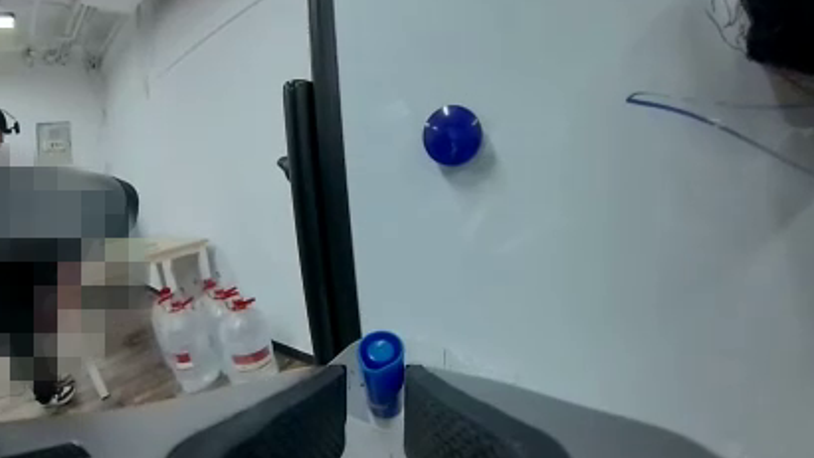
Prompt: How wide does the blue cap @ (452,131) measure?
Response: around 0.029m

